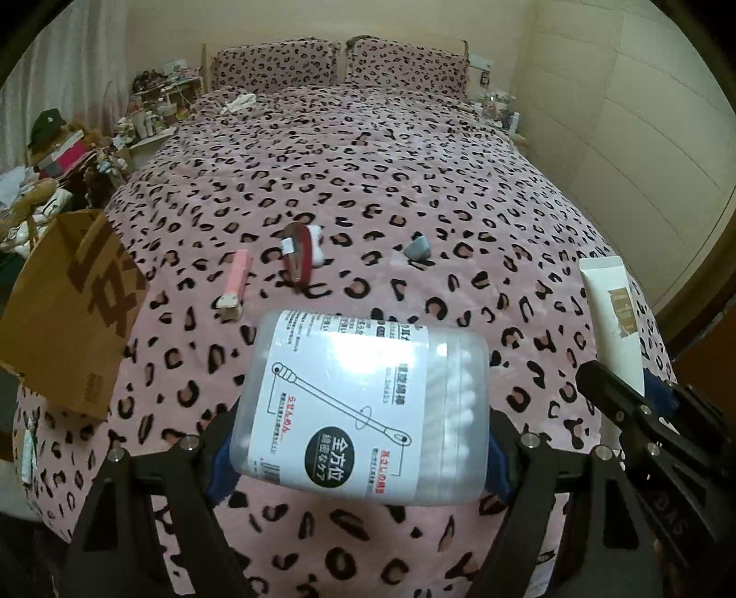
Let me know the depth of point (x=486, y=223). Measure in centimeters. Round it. about 48 centimeters
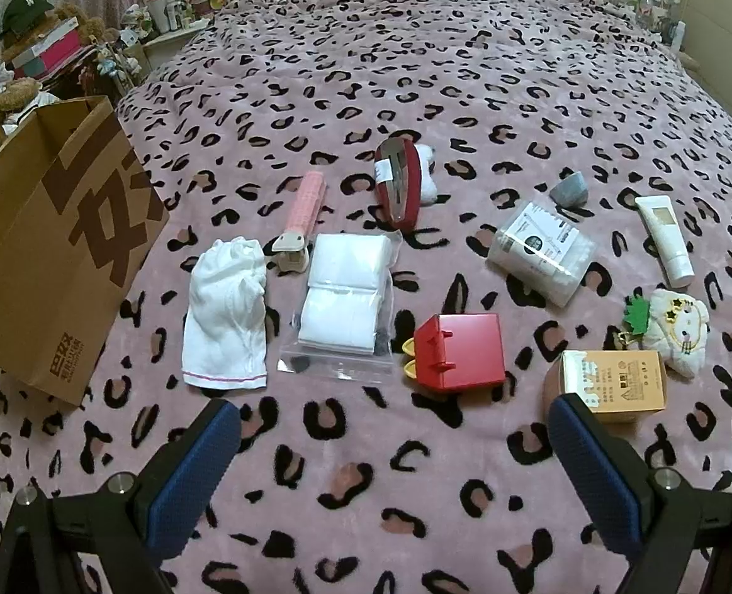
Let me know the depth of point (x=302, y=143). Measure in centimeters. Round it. about 44 centimeters
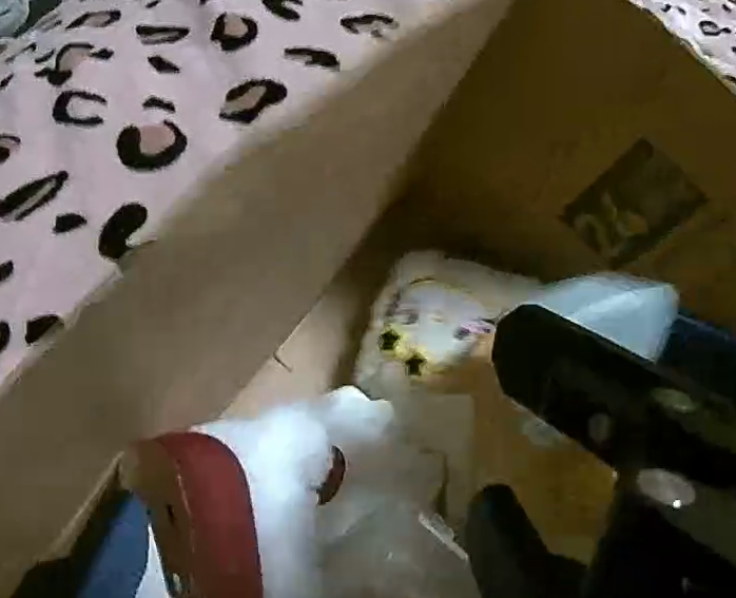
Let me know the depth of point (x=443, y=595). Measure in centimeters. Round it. about 17 centimeters
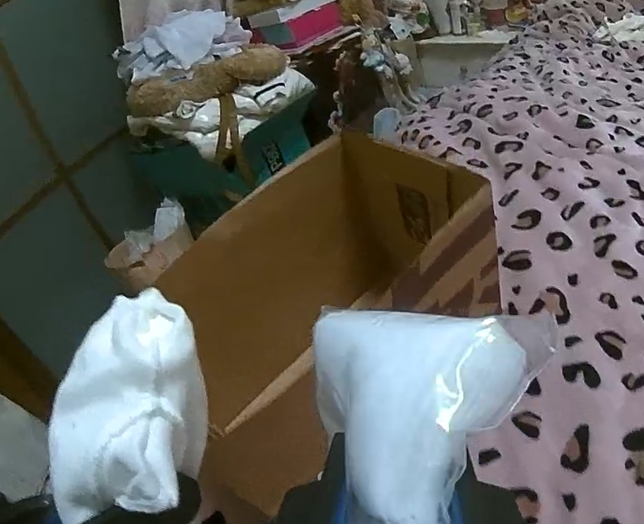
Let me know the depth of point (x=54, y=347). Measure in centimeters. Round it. about 126 centimeters
